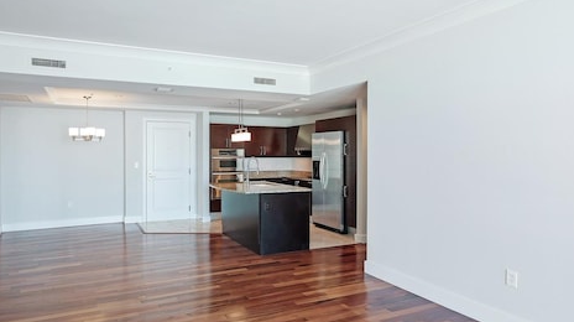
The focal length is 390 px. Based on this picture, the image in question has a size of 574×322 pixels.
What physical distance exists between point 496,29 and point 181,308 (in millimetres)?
3465

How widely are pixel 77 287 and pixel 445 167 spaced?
376 centimetres

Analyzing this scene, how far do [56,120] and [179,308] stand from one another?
5497 mm

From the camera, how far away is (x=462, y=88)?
348 centimetres

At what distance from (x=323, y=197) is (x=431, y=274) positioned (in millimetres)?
3642

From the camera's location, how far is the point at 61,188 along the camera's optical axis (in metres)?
7.14

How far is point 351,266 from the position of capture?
478cm

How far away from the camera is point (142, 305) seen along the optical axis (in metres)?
3.41

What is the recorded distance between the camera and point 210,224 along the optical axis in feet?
25.2

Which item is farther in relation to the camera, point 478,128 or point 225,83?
point 225,83

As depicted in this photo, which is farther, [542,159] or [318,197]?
[318,197]

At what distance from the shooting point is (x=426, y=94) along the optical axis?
3793 mm

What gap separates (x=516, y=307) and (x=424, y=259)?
877 mm

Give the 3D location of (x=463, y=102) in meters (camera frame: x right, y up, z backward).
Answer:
(1.48, 0.50, -3.47)

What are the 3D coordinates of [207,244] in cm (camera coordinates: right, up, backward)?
(-123, -128, -586)

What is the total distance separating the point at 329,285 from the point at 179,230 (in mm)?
3679

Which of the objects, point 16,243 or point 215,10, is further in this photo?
point 16,243

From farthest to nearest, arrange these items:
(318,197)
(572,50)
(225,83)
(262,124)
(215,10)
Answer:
(262,124)
(318,197)
(225,83)
(215,10)
(572,50)

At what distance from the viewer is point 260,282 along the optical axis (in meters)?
4.10

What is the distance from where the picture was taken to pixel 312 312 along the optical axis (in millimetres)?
3339

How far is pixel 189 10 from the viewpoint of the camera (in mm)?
3252

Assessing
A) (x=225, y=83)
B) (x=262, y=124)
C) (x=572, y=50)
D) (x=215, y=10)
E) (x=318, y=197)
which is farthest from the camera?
(x=262, y=124)

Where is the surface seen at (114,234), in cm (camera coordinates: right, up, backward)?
(-296, -126, -645)
